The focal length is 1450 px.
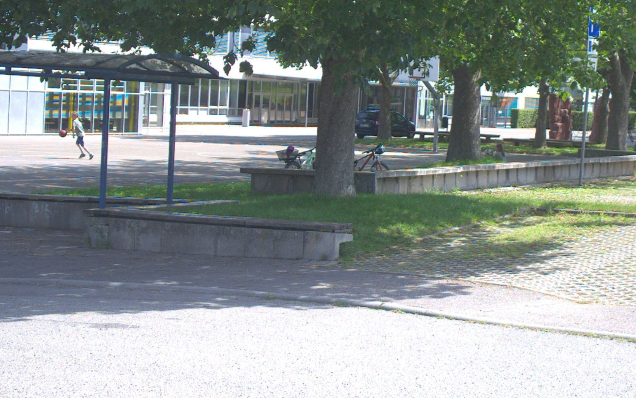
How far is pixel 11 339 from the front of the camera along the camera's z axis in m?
11.3

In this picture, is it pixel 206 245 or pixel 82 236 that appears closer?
pixel 206 245

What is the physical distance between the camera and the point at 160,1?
48.4ft

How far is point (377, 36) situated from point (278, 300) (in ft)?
14.1

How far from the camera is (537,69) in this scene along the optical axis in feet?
68.2

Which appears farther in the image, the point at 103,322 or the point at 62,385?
the point at 103,322

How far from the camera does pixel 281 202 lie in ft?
63.2

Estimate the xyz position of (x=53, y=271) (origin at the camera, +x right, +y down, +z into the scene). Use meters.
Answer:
(-2.92, 0.79, 16.01)

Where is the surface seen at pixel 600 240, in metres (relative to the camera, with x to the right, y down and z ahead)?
(3.45, 0.51, 17.60)

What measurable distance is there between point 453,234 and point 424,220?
1.58 feet

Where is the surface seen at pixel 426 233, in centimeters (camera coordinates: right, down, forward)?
(134, 42, 1776)

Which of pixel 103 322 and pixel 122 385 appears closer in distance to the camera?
pixel 122 385

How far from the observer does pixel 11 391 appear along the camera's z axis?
30.0 ft

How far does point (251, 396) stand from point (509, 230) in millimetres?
10072

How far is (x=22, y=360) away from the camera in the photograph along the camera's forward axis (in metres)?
10.5

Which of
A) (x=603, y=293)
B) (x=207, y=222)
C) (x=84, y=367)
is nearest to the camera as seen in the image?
(x=84, y=367)

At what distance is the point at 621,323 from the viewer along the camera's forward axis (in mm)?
12297

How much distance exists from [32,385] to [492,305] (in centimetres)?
501

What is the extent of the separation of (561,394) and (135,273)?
25.2 feet

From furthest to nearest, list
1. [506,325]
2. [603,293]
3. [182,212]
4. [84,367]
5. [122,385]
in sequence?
1. [182,212]
2. [603,293]
3. [506,325]
4. [84,367]
5. [122,385]

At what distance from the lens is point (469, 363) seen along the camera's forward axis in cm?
1017

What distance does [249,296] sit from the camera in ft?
45.8

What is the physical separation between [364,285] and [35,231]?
7.87 m
